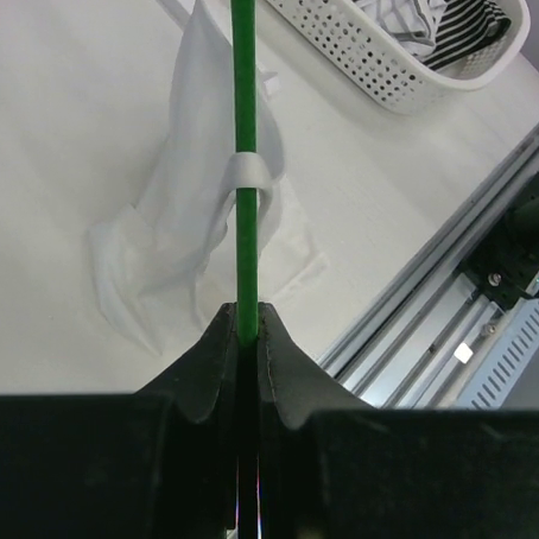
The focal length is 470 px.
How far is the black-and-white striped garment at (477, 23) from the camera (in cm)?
53.3
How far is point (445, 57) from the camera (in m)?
0.550
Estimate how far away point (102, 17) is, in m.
0.453
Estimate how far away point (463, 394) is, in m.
0.432
